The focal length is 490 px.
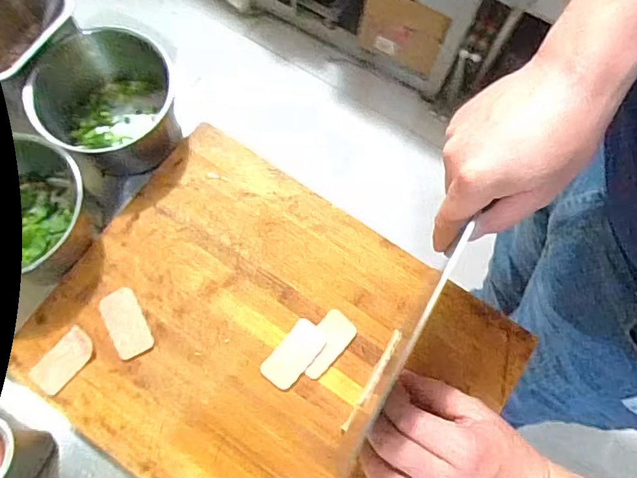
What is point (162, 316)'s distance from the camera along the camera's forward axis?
1.476 ft

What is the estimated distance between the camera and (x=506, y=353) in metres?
0.45

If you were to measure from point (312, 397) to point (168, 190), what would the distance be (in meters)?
0.24

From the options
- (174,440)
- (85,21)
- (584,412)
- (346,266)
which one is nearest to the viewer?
(174,440)

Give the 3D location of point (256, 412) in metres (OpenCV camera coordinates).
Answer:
(-0.055, 0.154, 0.431)

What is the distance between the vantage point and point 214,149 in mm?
497

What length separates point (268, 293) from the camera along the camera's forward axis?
0.46 metres

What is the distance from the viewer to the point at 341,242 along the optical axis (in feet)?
1.57

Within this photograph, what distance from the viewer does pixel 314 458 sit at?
1.393 feet

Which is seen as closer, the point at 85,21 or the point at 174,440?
the point at 174,440

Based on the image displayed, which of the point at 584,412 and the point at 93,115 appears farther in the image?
the point at 584,412

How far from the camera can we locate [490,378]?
448mm

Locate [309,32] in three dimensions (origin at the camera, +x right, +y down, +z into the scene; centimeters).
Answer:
(-2.9, -64.3, 151.8)

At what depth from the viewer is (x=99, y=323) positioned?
0.45m

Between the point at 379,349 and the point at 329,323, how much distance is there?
52 mm

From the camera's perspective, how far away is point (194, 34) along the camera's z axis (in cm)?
153.9

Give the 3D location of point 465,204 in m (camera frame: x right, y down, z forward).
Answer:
(0.099, -0.023, 0.328)

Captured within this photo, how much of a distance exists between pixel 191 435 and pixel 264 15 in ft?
4.57

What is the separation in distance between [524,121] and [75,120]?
431 millimetres

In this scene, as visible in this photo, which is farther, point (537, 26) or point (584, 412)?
point (537, 26)

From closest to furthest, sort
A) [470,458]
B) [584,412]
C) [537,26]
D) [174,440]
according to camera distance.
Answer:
1. [470,458]
2. [174,440]
3. [584,412]
4. [537,26]

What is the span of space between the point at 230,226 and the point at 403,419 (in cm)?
23.9

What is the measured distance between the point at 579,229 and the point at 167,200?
1.394 feet
